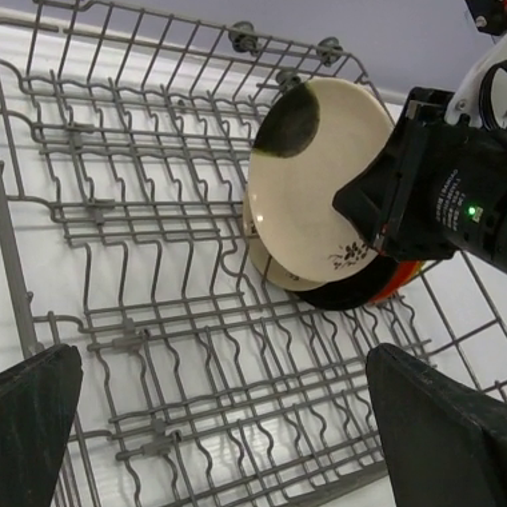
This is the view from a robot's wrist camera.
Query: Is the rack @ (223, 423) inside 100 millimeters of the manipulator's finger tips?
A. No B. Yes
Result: A
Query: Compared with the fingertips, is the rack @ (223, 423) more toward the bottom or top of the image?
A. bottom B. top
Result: A
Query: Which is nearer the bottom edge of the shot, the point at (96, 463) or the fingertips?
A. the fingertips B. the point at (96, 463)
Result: B
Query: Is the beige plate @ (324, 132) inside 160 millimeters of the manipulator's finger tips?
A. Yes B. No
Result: B
